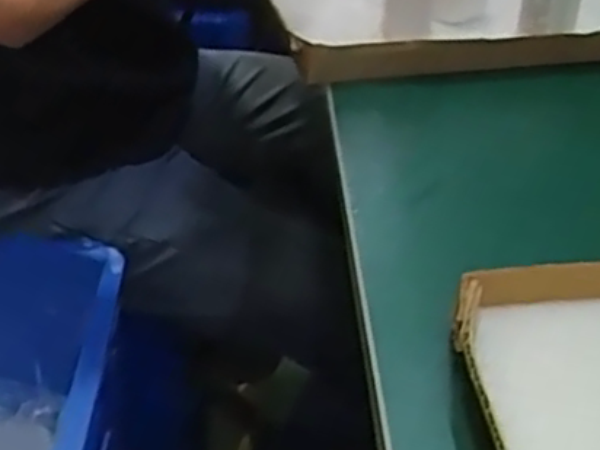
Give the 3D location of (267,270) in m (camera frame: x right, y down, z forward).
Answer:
(-0.029, 0.040, 0.799)

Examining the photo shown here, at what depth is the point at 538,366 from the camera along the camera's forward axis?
32.7 cm

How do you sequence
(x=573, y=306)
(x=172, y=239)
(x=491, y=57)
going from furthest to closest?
1. (x=172, y=239)
2. (x=491, y=57)
3. (x=573, y=306)

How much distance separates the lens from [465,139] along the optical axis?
0.558 metres

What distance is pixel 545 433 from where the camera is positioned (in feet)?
1.038

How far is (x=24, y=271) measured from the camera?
764 millimetres

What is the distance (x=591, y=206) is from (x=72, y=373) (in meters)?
0.476

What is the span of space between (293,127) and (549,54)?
50.2 centimetres

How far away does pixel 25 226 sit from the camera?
2.558 ft

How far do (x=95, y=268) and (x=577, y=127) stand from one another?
0.416m

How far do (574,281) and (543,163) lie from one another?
0.760 ft

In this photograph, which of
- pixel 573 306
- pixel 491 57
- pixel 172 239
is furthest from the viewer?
pixel 172 239

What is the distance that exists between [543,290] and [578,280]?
0.014 metres

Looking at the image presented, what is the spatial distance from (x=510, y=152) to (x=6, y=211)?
449 millimetres

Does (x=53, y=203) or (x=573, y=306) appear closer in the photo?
(x=573, y=306)

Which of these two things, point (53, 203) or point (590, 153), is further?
point (53, 203)

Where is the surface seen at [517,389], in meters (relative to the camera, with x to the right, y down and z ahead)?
(0.078, 0.059, 0.323)

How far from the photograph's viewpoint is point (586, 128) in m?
0.550

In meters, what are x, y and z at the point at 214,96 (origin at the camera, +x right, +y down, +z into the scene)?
(-0.100, -0.150, 1.046)

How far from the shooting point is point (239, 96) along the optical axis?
3.378 ft

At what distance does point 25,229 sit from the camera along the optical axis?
77.7 centimetres

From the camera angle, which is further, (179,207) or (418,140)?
(179,207)

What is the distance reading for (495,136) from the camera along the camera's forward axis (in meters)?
0.554
